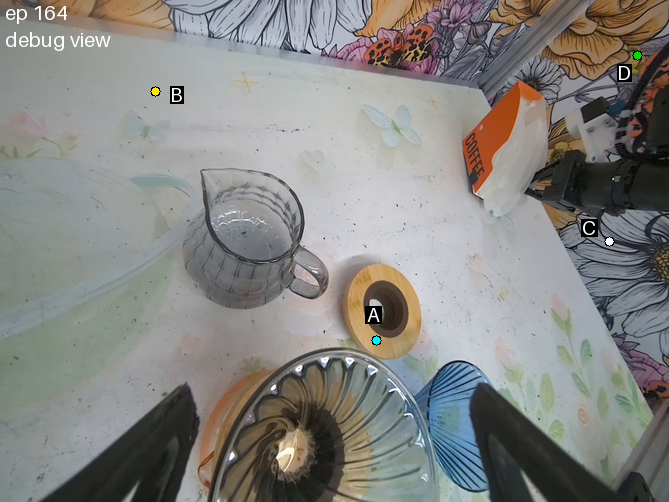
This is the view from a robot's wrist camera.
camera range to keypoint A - 31 cm
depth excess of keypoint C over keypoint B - 26 cm
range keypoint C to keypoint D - 32 cm
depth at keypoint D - 50 cm
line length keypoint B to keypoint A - 37 cm
